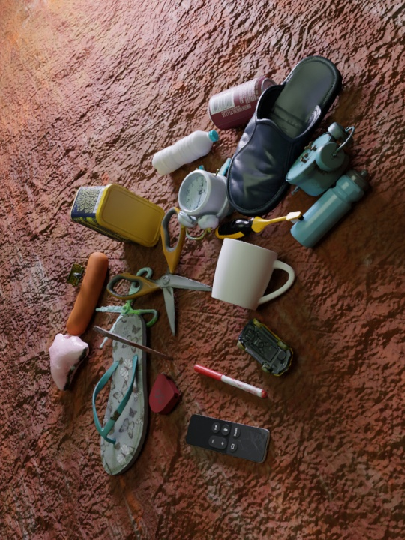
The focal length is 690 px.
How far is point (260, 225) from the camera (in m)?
1.012
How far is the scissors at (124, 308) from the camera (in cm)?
122.3
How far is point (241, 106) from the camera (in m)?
1.102
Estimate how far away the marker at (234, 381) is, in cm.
99.9
